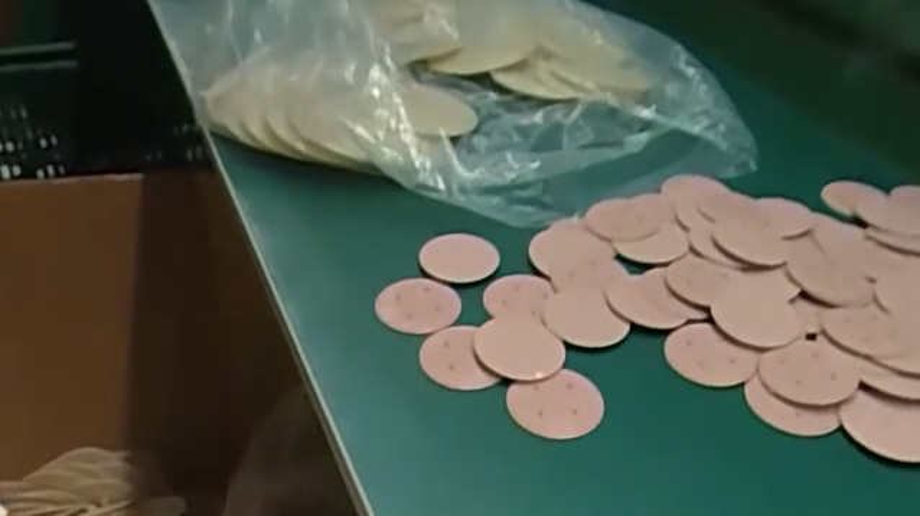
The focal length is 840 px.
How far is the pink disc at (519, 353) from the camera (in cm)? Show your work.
Endpoints: (474, 349), (565, 349)
Actual span ≈ 4.4 cm
Span in the image = 565 - 474 = 91 px
Distance = focal length · actual span / span in the image = 840 · 4.4 / 91 = 40.6 cm
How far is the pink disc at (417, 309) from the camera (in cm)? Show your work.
Endpoints: (374, 306), (461, 306)
Actual span ≈ 4.5 cm
Span in the image = 461 - 374 = 87 px
Distance = focal length · actual span / span in the image = 840 · 4.5 / 87 = 43.4 cm
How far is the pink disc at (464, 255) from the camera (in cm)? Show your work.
Endpoints: (418, 257), (500, 257)
Actual span ≈ 4.5 cm
Span in the image = 500 - 418 = 82 px
Distance = focal length · actual span / span in the image = 840 · 4.5 / 82 = 46.1 cm
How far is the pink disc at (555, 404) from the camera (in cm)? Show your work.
Endpoints: (506, 404), (605, 404)
Actual span ≈ 4.5 cm
Span in the image = 605 - 506 = 99 px
Distance = focal length · actual span / span in the image = 840 · 4.5 / 99 = 38.2 cm
